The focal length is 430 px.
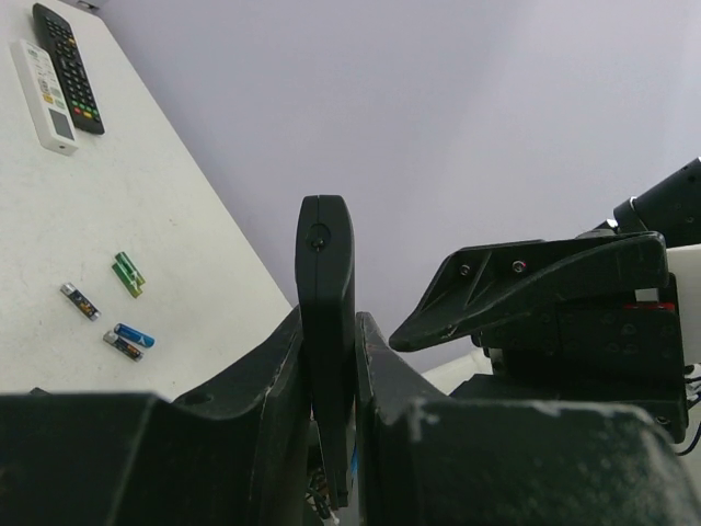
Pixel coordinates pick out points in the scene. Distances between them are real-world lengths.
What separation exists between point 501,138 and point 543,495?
790 millimetres

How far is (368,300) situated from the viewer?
84.2 centimetres

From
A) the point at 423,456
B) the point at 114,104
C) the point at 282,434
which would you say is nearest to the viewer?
the point at 423,456

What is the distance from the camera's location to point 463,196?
0.771 meters

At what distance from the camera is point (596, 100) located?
0.708 meters

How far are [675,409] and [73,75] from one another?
2.280 feet

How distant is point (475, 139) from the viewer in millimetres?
745

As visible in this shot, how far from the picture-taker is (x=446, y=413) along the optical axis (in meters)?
0.033

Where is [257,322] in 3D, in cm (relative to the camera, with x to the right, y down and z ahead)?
(-14.6, 8.8, 69.6)

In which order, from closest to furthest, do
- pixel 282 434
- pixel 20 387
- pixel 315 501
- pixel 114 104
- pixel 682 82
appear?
1. pixel 282 434
2. pixel 20 387
3. pixel 315 501
4. pixel 114 104
5. pixel 682 82

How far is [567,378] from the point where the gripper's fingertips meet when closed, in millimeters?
144

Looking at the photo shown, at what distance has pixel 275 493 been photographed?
73 mm

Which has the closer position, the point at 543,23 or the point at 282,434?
the point at 282,434

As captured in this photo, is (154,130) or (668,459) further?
(154,130)

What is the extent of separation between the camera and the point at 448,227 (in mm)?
788

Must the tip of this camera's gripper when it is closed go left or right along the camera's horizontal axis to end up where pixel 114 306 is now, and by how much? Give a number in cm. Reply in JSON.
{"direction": "left", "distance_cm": 24.2}

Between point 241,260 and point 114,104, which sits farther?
point 241,260

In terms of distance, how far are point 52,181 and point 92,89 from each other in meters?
0.226

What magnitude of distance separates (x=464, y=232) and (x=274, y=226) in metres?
0.357

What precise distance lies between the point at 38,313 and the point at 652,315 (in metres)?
0.447

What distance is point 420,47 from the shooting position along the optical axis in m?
0.720

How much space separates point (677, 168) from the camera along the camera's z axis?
2.355 feet

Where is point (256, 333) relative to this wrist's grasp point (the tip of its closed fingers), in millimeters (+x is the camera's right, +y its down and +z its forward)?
(-138, 86, 526)

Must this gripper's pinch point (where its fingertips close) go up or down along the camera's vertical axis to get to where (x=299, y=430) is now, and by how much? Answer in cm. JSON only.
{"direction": "down", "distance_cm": 2.1}

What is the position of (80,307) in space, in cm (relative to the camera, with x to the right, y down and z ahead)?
(-25.7, 3.8, 40.9)

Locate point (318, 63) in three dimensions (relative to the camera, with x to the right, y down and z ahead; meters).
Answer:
(-0.052, -0.355, 0.744)

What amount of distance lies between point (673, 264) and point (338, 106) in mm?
651
